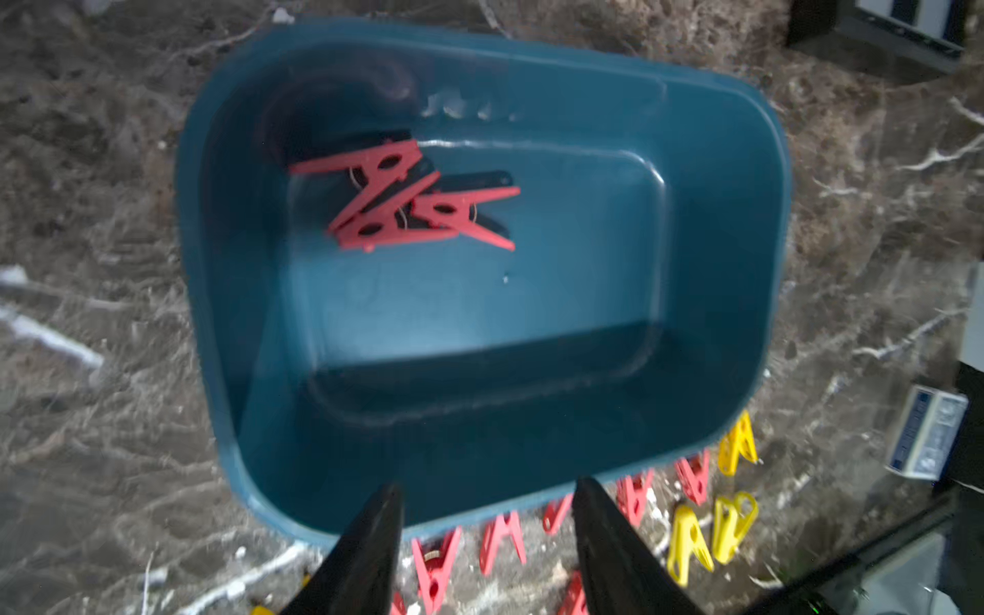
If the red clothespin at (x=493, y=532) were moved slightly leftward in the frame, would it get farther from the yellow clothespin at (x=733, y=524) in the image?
yes
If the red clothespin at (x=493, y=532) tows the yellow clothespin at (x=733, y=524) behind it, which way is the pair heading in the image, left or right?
left
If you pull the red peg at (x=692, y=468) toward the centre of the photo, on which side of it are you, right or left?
left
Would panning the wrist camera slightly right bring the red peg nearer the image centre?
yes
